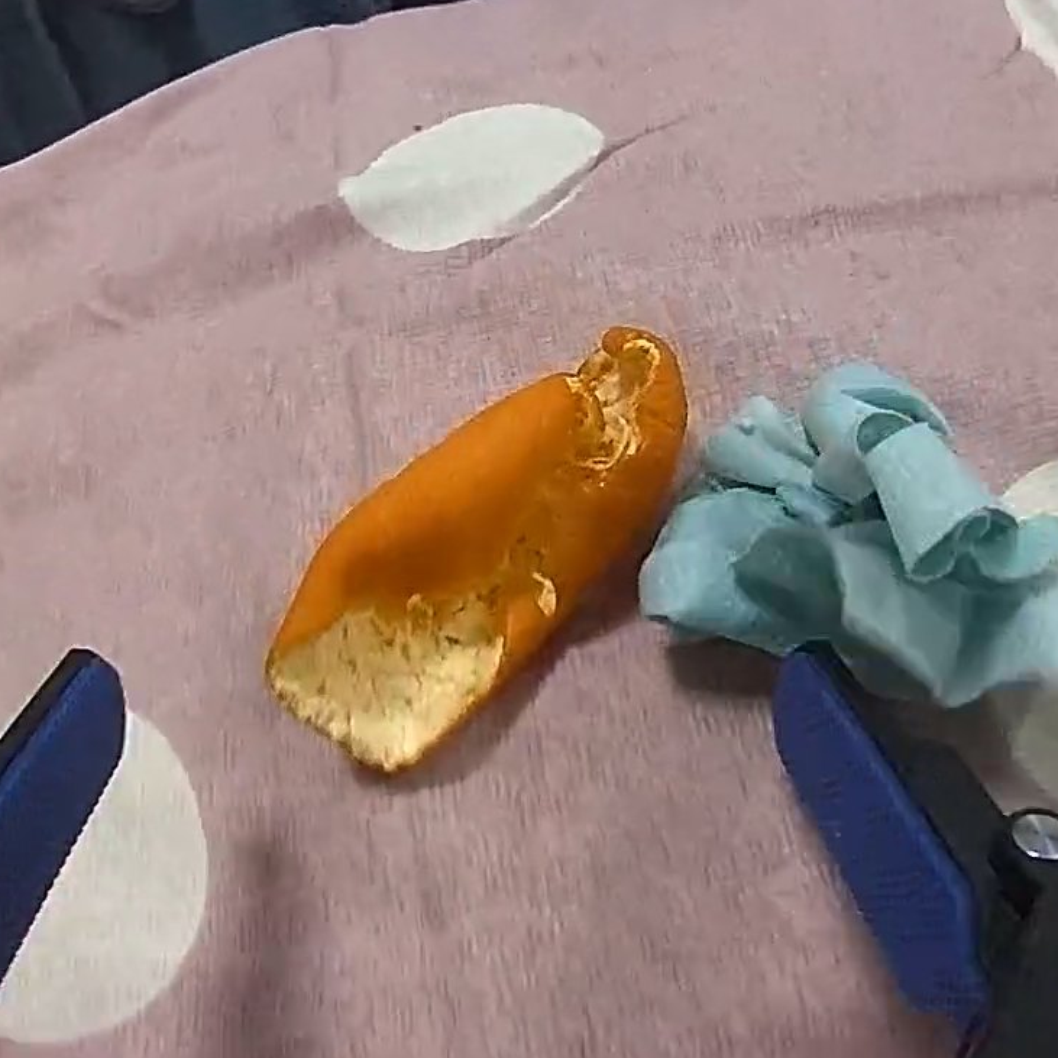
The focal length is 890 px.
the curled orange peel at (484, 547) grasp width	4 cm
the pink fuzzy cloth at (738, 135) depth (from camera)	21 cm
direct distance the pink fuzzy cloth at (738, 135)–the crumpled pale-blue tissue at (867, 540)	13 cm
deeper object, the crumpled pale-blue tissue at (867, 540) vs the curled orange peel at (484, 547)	the curled orange peel
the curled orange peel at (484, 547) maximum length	8 cm
